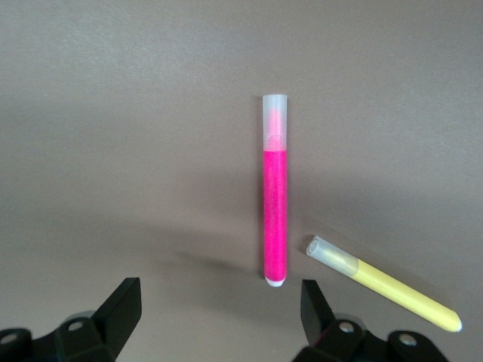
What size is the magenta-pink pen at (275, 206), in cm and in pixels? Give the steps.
Physical span ≈ 13.1 cm
Opposite edges: (274, 94), (276, 286)
Apparent span = √((276 - 274)² + (286 - 94)²) = 192 px
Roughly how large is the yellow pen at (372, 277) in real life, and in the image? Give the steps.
Physical span ≈ 13.1 cm
Opposite edges: (310, 244), (461, 326)
Apparent span = √((461 - 310)² + (326 - 244)²) = 172 px
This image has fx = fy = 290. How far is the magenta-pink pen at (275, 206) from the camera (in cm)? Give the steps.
Distance from the camera = focal length · physical span / apparent span = 290 · 13.1 / 192 = 19.8 cm
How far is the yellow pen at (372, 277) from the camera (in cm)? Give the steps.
Distance from the camera = focal length · physical span / apparent span = 290 · 13.1 / 172 = 22.1 cm
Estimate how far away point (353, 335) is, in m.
0.10
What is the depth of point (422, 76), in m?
0.19
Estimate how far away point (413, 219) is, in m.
0.21
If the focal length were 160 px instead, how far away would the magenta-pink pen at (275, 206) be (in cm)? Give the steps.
Distance from the camera = focal length · physical span / apparent span = 160 · 13.1 / 192 = 10.9 cm
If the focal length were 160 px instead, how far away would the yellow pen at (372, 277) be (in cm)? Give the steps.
Distance from the camera = focal length · physical span / apparent span = 160 · 13.1 / 172 = 12.2 cm
